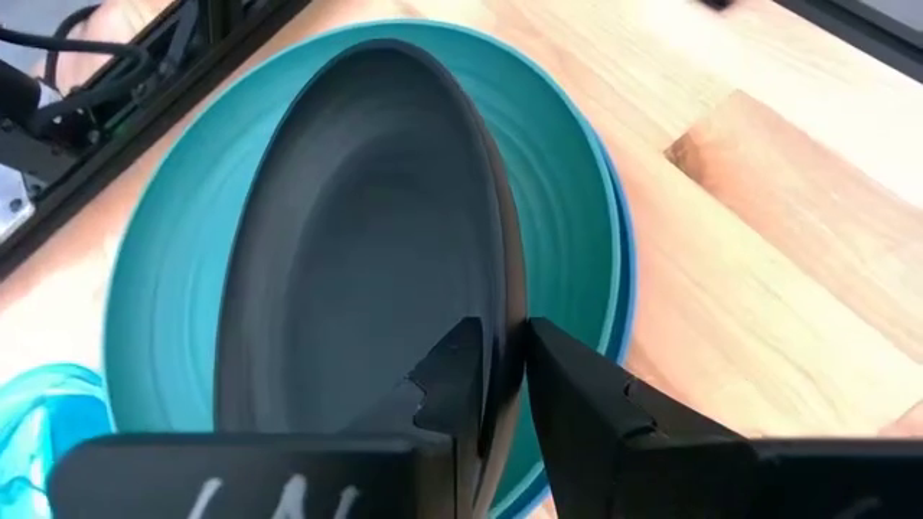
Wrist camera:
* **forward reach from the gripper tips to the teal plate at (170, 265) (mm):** 141
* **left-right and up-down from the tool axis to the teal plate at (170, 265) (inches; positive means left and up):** [6.8, -1.3]
